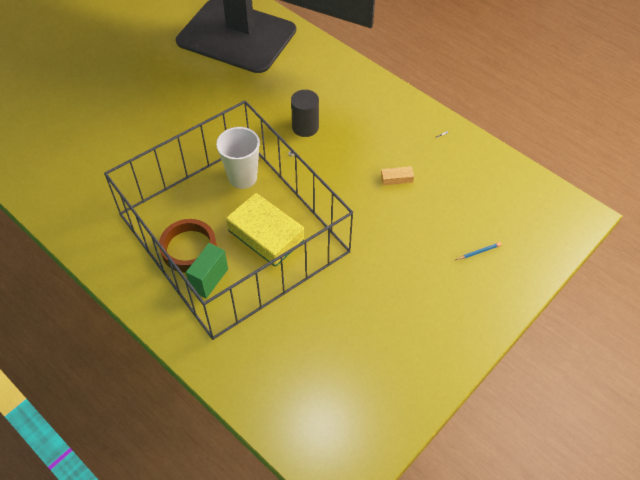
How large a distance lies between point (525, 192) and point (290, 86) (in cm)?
50.9

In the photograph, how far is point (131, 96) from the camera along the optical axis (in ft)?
4.724

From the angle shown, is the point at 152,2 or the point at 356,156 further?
the point at 152,2

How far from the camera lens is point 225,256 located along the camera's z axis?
3.859ft

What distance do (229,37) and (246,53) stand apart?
63 millimetres

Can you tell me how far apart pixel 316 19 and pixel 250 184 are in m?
1.496

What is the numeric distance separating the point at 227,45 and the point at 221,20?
0.082m

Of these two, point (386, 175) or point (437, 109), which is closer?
point (386, 175)

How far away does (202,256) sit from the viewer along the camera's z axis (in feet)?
3.792

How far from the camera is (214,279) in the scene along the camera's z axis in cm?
117.5

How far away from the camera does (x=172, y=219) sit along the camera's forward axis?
127.0 centimetres

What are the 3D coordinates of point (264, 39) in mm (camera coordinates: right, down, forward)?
(-117, -422, 1522)

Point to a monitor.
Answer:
[257, 29]

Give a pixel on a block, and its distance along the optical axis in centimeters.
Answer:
[397, 175], 130.5 centimeters

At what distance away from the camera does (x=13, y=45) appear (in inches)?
59.99

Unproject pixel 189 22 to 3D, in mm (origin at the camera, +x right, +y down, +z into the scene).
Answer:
(-280, -467, 1552)

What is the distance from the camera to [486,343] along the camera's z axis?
3.726 feet

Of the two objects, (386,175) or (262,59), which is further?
(262,59)

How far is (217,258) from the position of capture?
45.42 inches
